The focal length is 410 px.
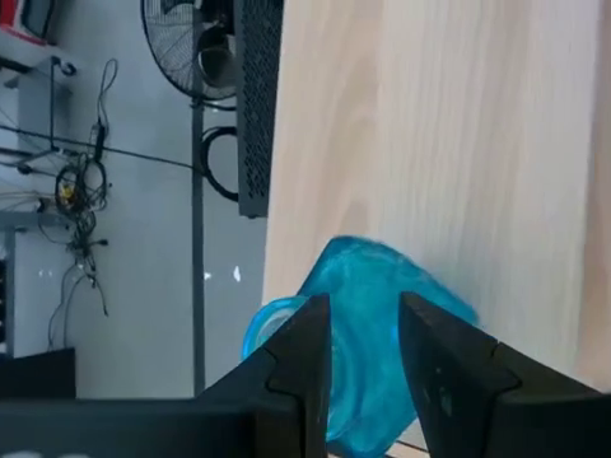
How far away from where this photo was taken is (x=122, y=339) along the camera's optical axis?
205.2 cm

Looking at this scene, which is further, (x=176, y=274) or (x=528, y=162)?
(x=176, y=274)

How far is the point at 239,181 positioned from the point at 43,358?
1850 mm

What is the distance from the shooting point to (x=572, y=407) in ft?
0.130

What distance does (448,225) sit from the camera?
22.7 cm

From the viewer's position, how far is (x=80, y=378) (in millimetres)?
2243

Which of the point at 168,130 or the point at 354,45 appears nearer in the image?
the point at 354,45

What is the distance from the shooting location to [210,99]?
1395 millimetres

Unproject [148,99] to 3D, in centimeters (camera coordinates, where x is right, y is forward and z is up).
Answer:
(-75.6, 201.8, 62.3)

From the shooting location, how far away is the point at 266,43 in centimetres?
87.1

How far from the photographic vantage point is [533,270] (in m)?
0.201

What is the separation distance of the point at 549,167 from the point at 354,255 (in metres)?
0.117

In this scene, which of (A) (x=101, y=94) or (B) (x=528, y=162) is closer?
(B) (x=528, y=162)

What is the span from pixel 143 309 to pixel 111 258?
0.363m

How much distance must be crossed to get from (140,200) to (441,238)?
6.546 feet

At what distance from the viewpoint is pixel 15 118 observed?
259.5cm

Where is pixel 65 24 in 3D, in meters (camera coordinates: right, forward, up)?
(-1.419, 2.490, 1.210)

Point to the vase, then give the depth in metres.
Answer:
[350, 255], 0.163 metres
